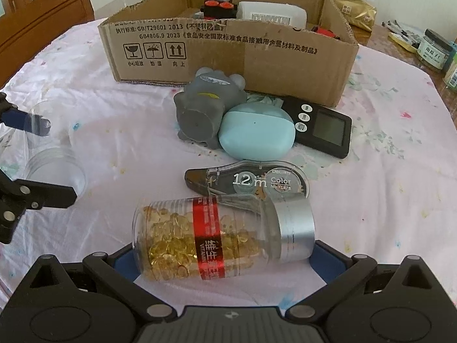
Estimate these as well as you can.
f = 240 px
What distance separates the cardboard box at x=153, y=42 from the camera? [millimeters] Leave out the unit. 193
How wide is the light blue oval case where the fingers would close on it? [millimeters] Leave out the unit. 57
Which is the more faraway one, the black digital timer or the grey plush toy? black digital timer
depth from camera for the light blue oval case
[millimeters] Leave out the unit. 173
